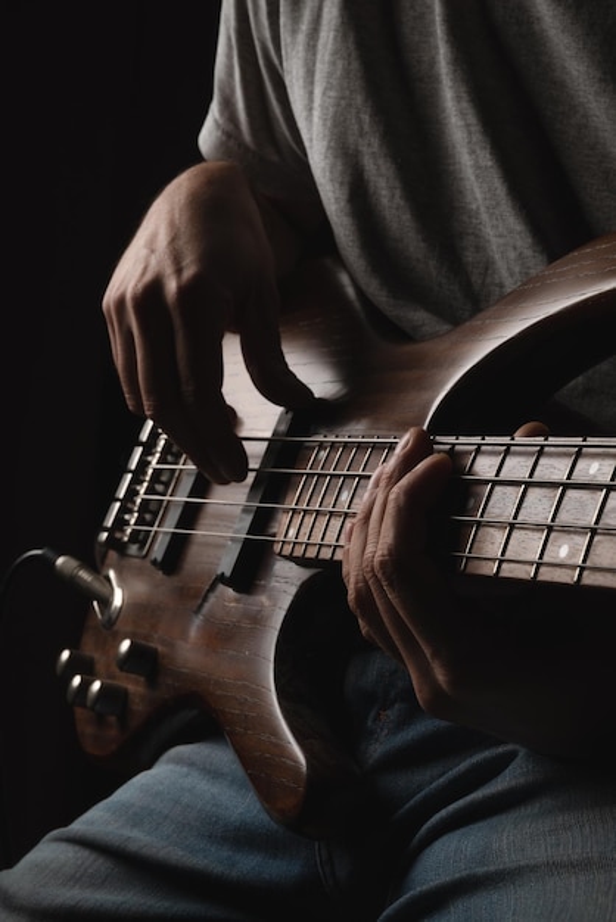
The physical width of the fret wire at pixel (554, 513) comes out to 0.003 m.
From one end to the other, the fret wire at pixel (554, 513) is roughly 0.063 m.
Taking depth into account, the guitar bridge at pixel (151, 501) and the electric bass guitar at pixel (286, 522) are 0.173 m apart.
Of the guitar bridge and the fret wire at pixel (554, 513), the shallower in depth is the fret wire.
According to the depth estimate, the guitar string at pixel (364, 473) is 0.797 m from the camera.
